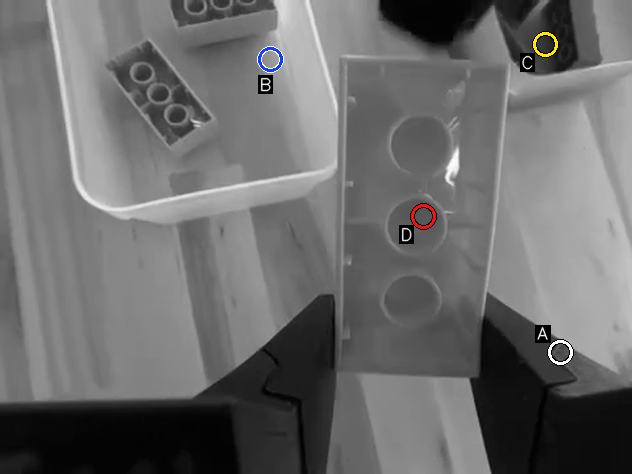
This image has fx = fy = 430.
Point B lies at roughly 29 cm from the camera.
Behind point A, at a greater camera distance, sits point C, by 24 cm.
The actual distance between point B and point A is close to 27 cm.
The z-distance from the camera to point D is 10 cm.
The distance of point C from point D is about 29 cm.
